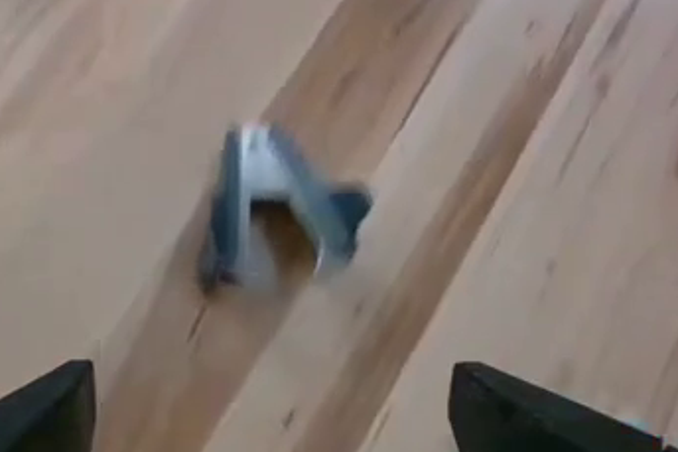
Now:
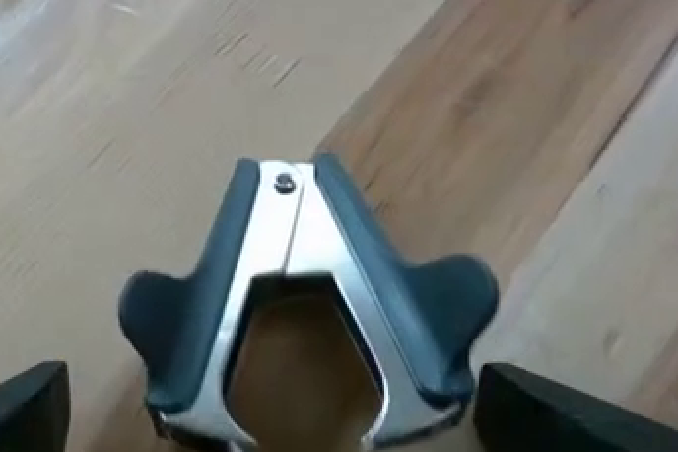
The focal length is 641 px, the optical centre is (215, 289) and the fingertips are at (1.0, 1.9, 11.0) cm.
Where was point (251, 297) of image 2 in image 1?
[247, 211]
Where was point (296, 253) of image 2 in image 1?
[268, 184]
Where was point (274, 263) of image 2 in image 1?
[258, 191]
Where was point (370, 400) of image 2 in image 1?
[307, 255]
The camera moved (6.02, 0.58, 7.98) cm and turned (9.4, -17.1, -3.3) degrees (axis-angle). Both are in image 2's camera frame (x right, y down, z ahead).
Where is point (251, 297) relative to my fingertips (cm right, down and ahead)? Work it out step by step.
Same point in image 1: (247, 211)
Lens distortion: small
Without the rotation = (247, 211) rotated by (-9.4, 17.1, 3.3) degrees = (449, 324)
Parallax in x = 449 − 251 = 198 px
Pixels from centre = 449 − 215 = 234 px
Depth = (focal length × move right − pixels from centre × move ahead) ÷ parallax = (641 × 6.02 − 234 × 7.98) ÷ 198 = (3858.82 − 1867.32) ÷ 198 = 1991.5 ÷ 198 = 10.1 cm
Right of the camera = (x − centre x) × depth ÷ focal length = (251 − 215) × 10.1 ÷ 641 = 0.6 cm
Down from the camera = (y − centre y) × depth ÷ focal length = (297 − 289) × 10.1 ÷ 641 = 0.1 cm
From the fingertips = (right, down, depth) − fingertips = (0.6, 0.1, 10.1) − (1.0, 1.9, 11.0) = (-0.4, -1.8, -0.9) cm
Between the fingers? no
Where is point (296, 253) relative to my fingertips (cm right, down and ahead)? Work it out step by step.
Same point in image 1: (268, 184)
Lens distortion: small
Without the rotation = (268, 184) rotated by (-9.4, 17.1, 3.3) degrees = (473, 296)
Parallax in x = 473 − 296 = 177 px
Pixels from centre = 473 − 215 = 258 px
Depth = (focal length × move right − pixels from centre × move ahead) ÷ parallax = (641 × 6.02 − 258 × 7.98) ÷ 177 = (3858.82 − 2058.84) ÷ 177 = 1799.98 ÷ 177 = 10.2 cm
Right of the camera = (x − centre x) × depth ÷ focal length = (296 − 215) × 10.2 ÷ 641 = 1.3 cm
Down from the camera = (y − centre y) × depth ÷ focal length = (253 − 289) × 10.2 ÷ 641 = -0.6 cm
From the fingertips = (right, down, depth) − fingertips = (1.3, -0.6, 10.2) − (1.0, 1.9, 11.0) = (0.3, -2.5, -0.8) cm
Between the fingers? no
